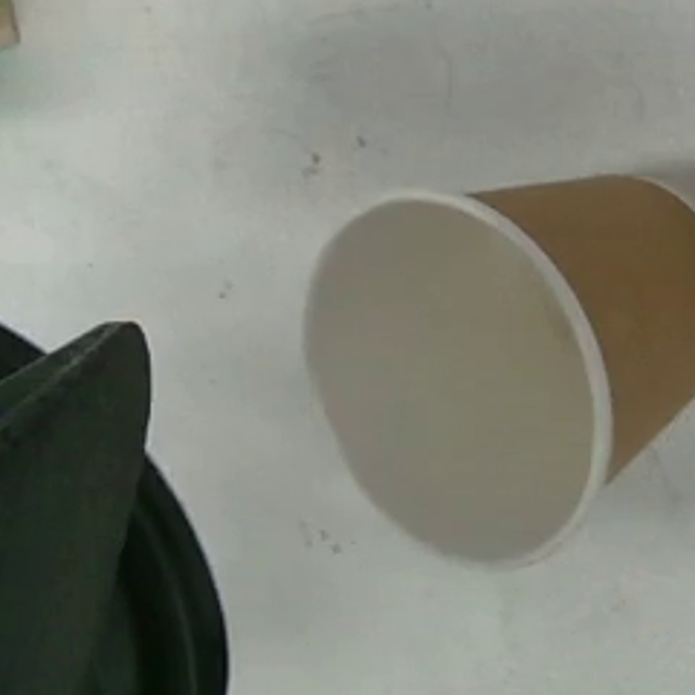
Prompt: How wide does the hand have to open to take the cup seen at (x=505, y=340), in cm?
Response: approximately 10.3 cm

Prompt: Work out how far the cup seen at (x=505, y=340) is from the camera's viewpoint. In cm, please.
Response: approximately 30.6 cm

